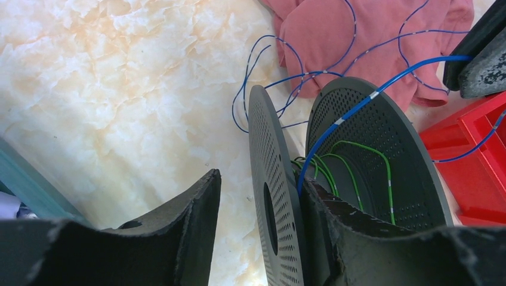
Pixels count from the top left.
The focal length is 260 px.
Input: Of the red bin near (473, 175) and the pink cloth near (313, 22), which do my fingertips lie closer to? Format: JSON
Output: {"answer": "pink cloth"}
